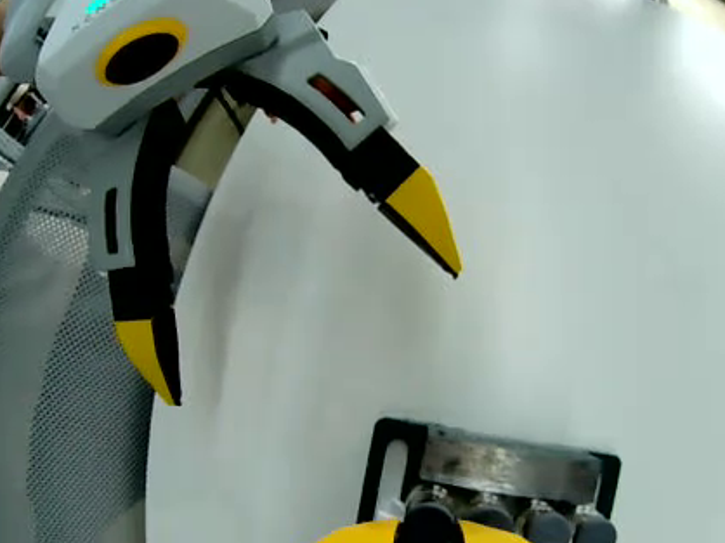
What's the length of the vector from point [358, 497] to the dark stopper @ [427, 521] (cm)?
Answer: ~8.0 centimetres
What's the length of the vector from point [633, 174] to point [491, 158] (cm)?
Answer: ~10.9 centimetres
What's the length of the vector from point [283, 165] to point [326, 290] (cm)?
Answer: ~11.1 centimetres
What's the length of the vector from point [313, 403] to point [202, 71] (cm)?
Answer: ~17.1 centimetres
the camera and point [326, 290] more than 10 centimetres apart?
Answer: yes
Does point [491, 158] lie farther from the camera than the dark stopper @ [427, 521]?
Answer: yes
